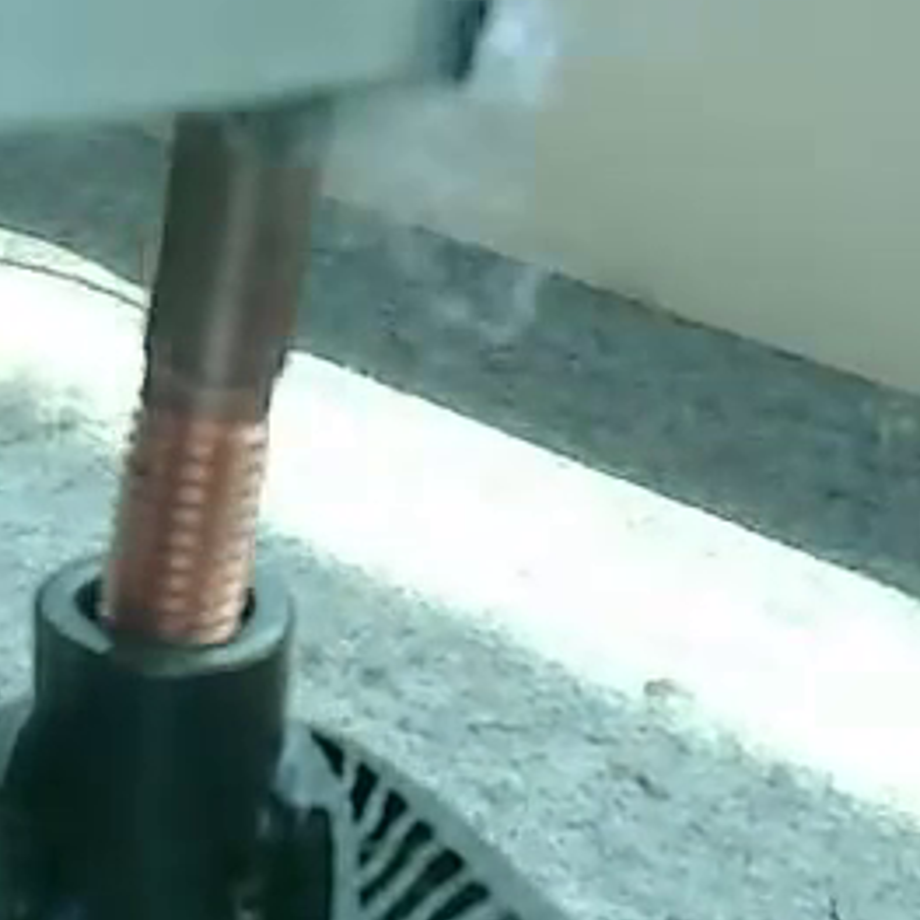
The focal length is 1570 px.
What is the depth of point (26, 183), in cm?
53.4
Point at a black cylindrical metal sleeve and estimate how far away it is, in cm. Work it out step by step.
Position in the image: (141, 778)
Endpoints: (22, 815), (263, 833)
Size in the image = sqrt((263 - 22)^2 + (833 - 815)^2) = 242 px
Physical size: about 1.7 cm
Depth = focal length * physical size / size in the image = 1570 * 1.7 / 242 = 11.0 cm
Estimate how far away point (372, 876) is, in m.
0.101
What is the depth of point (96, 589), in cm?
11.3
